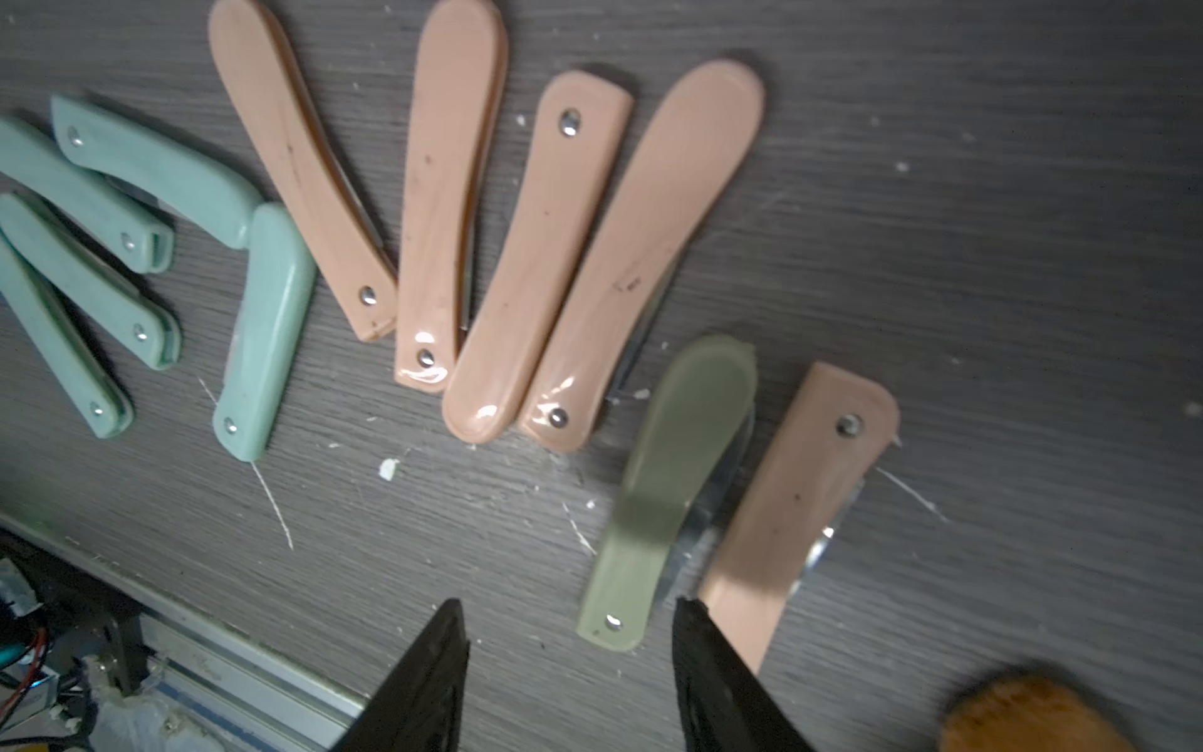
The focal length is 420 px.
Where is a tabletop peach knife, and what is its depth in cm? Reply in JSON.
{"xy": [461, 48], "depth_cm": 10.4}
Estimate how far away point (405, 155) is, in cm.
12.6
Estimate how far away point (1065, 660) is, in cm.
10.3
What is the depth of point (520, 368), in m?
0.121
